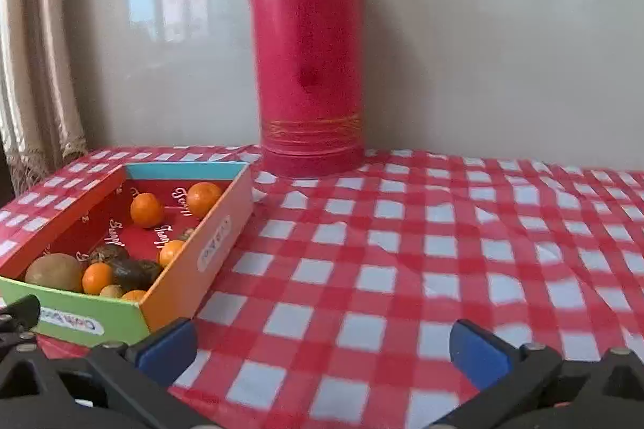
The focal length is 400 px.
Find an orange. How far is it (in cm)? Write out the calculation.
Position in the image: (147, 209)
Endpoints: (147, 192), (147, 228)
Span in pixels = 228 - 192 = 36 px
Actual span ~ 3.7 cm
Depth = focal length * actual span / span in pixels = 400 * 3.7 / 36 = 41.1 cm
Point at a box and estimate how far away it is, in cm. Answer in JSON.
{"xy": [88, 320], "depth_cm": 23.0}
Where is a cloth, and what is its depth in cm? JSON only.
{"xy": [330, 308], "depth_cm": 29.6}
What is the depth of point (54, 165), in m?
0.68
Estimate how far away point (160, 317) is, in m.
0.24
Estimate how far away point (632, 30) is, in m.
0.41
